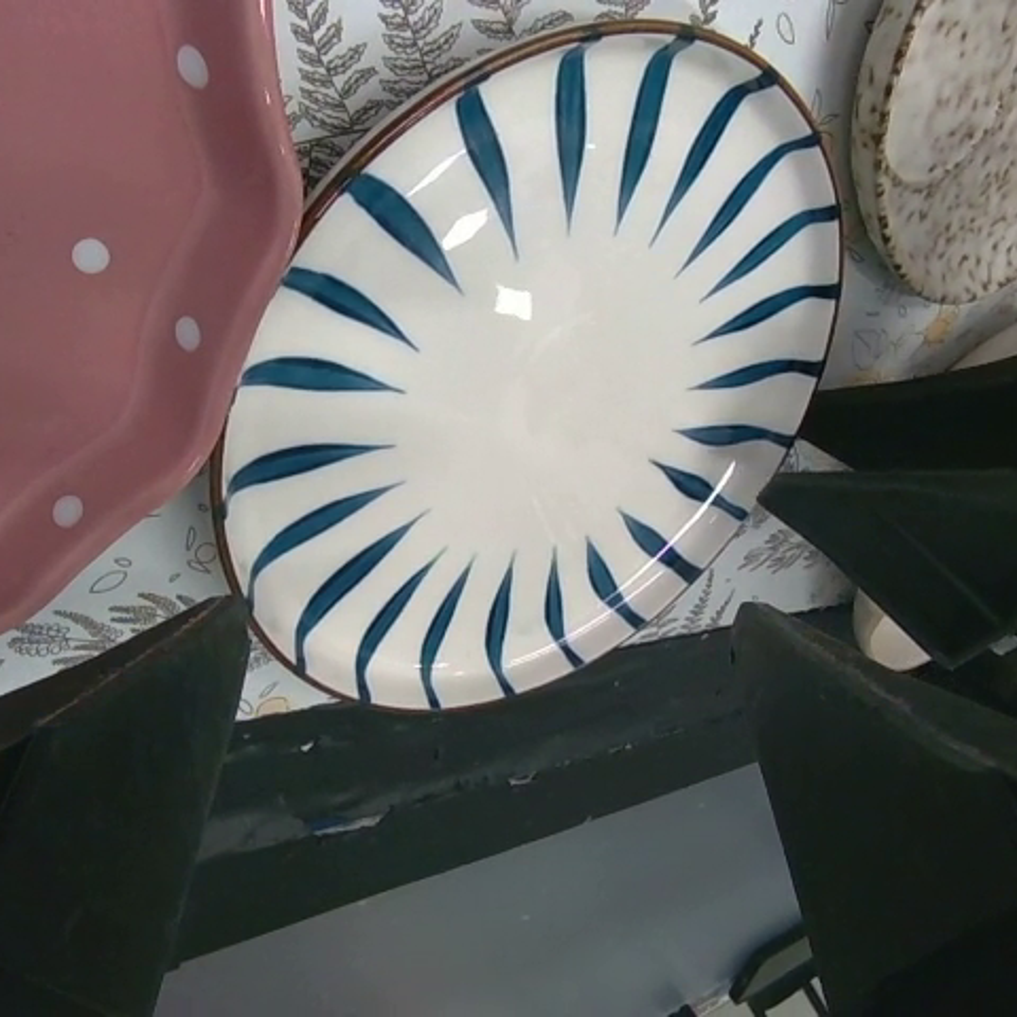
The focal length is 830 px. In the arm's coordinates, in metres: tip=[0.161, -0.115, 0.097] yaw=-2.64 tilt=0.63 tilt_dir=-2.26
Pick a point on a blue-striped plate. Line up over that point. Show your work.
Blue-striped plate: at (534, 369)
Where the gripper would land: (318, 432)
Offset right in the image ~ 0.067 m
Offset up in the image ~ -0.005 m, after correcting for the viewing angle (in raw pixels, the point is above the landing spot)
Image right, in the arm's axes = (cos(yaw), sin(yaw)) = (cos(-2.64), sin(-2.64)) = (-0.877, -0.481)
Image up, in the arm's axes = (-sin(yaw), cos(yaw)) = (0.481, -0.877)
Move = offset right * image right + offset up * image up = 0.067 * (-0.877, -0.481) + (-0.005) * (0.481, -0.877) = (-0.061, -0.028) m
Goal = tip + move = (0.161, -0.115) + (-0.061, -0.028) = (0.100, -0.143) m
Distance to move = sqrt((-0.061)**2 + (-0.028)**2) = 0.067 m
Already lined up (within 0.02 m)? 0.067 >= 0.02, so no
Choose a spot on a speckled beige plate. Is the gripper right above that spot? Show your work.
Speckled beige plate: at (986, 96)
Where the gripper would land: (318, 432)
Offset right in the image ~ 0.237 m
Offset up in the image ~ 0.051 m
Image right, in the arm's axes = (cos(yaw), sin(yaw)) = (cos(-2.64), sin(-2.64)) = (-0.877, -0.481)
Image up, in the arm's axes = (-sin(yaw), cos(yaw)) = (0.481, -0.877)
Move = offset right * image right + offset up * image up = 0.237 * (-0.877, -0.481) + 0.051 * (0.481, -0.877) = (-0.183, -0.159) m
Goal = tip + move = (0.161, -0.115) + (-0.183, -0.159) = (-0.022, -0.274) m
Distance to move = sqrt((-0.183)**2 + (-0.159)**2) = 0.242 m
Lined up (within 0.02 m)? 0.242 >= 0.02, so no
